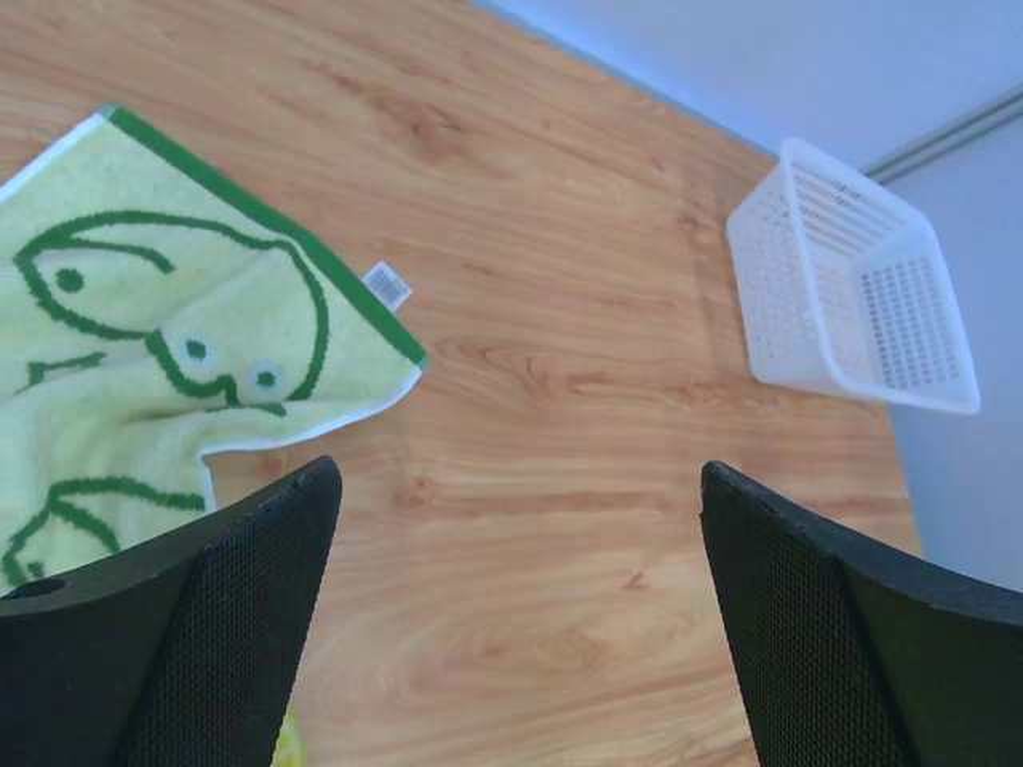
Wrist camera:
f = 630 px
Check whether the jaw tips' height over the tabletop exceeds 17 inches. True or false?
False
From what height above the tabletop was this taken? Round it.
About 14 inches
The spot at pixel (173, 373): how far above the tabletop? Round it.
About 1 inch
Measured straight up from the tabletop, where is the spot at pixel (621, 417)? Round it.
About 0 inches
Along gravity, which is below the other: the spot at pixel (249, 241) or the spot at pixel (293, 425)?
The spot at pixel (249, 241)
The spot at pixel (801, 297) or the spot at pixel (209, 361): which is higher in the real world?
The spot at pixel (801, 297)
